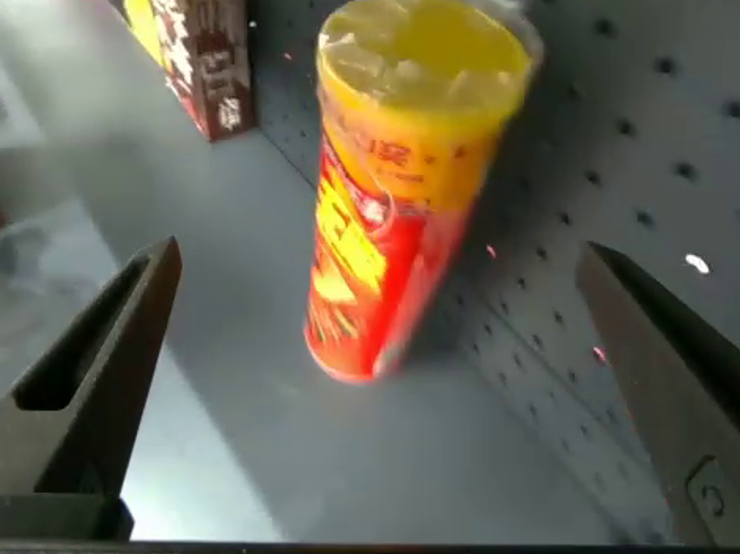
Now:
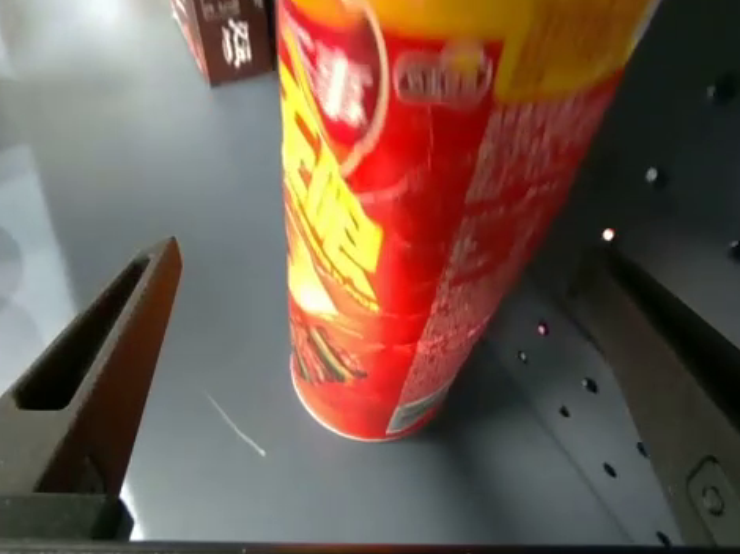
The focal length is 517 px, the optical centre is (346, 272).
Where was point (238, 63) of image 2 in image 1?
[230, 126]
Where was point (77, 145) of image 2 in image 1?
[114, 195]
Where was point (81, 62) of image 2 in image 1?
[100, 127]
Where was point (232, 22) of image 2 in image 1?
[226, 99]
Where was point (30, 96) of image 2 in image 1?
[67, 158]
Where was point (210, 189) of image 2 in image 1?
[223, 222]
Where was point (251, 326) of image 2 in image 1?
[273, 316]
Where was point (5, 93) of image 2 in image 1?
[45, 157]
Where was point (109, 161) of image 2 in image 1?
[142, 206]
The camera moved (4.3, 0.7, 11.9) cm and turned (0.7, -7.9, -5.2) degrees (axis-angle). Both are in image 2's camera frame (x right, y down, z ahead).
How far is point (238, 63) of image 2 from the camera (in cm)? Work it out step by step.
Match in image 1: (230, 126)
Lens distortion: small
Corrected for the turn = (230, 126) rotated by (-0.7, 7.9, 5.2) degrees = (316, 129)
Parallax in x = 316 − 238 = 78 px
Pixels from centre = 316 − 346 = -30 px
Depth = (focal length × move right − pixels from centre × move ahead) ÷ parallax = (517 × 4.3 − (-30) × 11.9) ÷ 78 = (2223.1 − (-357)) ÷ 78 = 2580.1 ÷ 78 = 33.1 cm
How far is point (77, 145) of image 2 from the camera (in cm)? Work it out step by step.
Match in image 1: (114, 195)
Lens distortion: small
Corrected for the turn = (114, 195) rotated by (-0.7, 7.9, 5.2) degrees = (202, 189)
Parallax in x = 202 − 77 = 125 px
Pixels from centre = 202 − 346 = -144 px
Depth = (focal length × move right − pixels from centre × move ahead) ÷ parallax = (517 × 4.3 − (-144) × 11.9) ÷ 125 = (2223.1 − (-1713.6)) ÷ 125 = 3936.7 ÷ 125 = 31.5 cm
